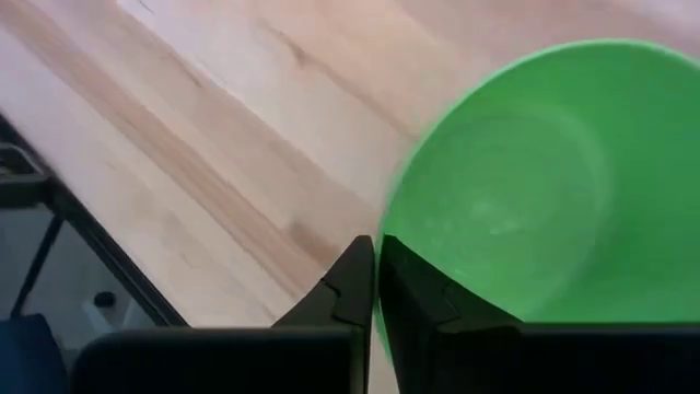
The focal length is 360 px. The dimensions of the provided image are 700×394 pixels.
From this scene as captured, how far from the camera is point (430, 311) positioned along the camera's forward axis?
2.45 inches

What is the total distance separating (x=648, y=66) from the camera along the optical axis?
109mm

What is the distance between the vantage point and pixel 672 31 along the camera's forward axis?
14.5 cm

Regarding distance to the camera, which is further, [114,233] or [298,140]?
[114,233]

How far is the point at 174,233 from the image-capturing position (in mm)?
254

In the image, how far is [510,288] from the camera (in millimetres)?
159

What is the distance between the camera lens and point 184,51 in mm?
240

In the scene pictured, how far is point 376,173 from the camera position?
196mm

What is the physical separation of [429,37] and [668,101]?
0.104 m

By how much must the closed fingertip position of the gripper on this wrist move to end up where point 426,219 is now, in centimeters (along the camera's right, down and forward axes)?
(2.2, -0.8, 3.8)

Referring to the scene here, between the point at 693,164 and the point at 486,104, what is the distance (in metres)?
0.074

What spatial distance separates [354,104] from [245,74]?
77 millimetres

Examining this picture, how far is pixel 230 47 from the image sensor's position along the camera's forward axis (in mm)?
226

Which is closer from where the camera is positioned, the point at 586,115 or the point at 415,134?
the point at 586,115

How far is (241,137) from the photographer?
0.227m

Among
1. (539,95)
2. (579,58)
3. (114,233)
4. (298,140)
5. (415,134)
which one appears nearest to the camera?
(579,58)

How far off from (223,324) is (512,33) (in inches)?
9.59

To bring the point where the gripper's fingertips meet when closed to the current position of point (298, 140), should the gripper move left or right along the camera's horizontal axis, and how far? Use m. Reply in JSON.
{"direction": "left", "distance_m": 0.041}

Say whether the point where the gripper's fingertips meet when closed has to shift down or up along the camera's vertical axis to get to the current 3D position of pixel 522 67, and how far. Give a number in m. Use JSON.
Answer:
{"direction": "up", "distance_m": 0.058}

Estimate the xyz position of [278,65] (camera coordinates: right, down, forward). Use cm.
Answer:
(-4.2, -7.8, 21.4)

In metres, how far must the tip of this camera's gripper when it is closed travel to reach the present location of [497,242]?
0.074

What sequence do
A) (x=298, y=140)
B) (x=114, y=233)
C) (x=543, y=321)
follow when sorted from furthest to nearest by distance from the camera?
(x=114, y=233)
(x=298, y=140)
(x=543, y=321)

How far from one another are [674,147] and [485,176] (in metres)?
0.064

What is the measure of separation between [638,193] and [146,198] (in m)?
0.291

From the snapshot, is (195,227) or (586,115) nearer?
(586,115)

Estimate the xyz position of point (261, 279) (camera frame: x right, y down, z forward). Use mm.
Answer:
(-55, 55, 228)

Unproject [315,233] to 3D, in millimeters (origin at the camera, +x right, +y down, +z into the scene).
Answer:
(-20, 23, 212)
